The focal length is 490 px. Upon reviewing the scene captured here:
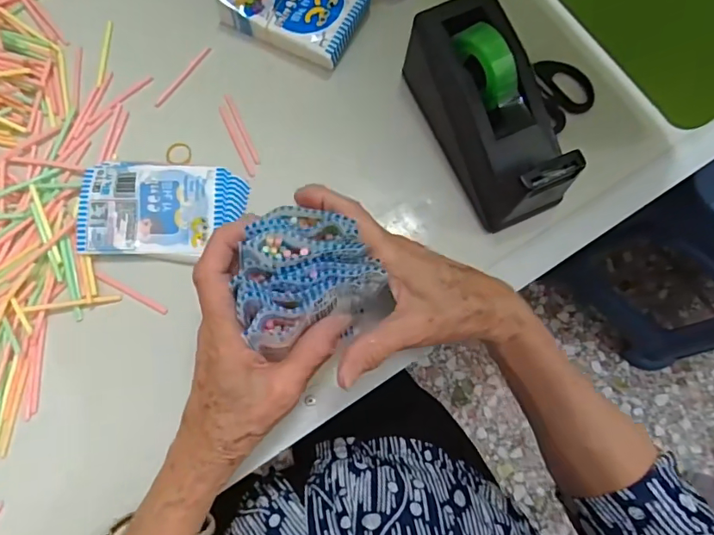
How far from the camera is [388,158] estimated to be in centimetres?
38.1

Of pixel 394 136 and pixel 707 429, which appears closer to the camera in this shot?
pixel 394 136

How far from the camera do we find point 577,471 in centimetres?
32.9

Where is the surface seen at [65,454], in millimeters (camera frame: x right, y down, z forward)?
(-198, 127, 327)

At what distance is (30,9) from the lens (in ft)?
1.313

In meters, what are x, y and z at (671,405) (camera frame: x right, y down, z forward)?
(0.608, 0.267, 0.990)

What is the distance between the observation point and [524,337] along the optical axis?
30.8cm

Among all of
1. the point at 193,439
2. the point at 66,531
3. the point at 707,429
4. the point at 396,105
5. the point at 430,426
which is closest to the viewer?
the point at 193,439

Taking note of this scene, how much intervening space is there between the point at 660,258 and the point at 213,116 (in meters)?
0.989

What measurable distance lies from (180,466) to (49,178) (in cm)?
24.4

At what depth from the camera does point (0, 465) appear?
324mm

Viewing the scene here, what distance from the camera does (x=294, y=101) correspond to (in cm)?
39.7

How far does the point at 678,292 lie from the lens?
1036mm

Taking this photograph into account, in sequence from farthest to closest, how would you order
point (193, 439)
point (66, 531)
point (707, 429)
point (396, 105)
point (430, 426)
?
point (707, 429) → point (430, 426) → point (396, 105) → point (66, 531) → point (193, 439)

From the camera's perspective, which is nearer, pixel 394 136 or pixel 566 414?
pixel 566 414

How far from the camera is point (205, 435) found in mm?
273

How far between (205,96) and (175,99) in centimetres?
2.5

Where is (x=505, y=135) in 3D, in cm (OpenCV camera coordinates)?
(9.8, -8.8, 33.4)

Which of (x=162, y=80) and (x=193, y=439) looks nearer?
(x=193, y=439)

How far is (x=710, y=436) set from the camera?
99.0 cm

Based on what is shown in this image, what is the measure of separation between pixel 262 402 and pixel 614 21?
457mm

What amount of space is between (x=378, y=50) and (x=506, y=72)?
0.436 ft
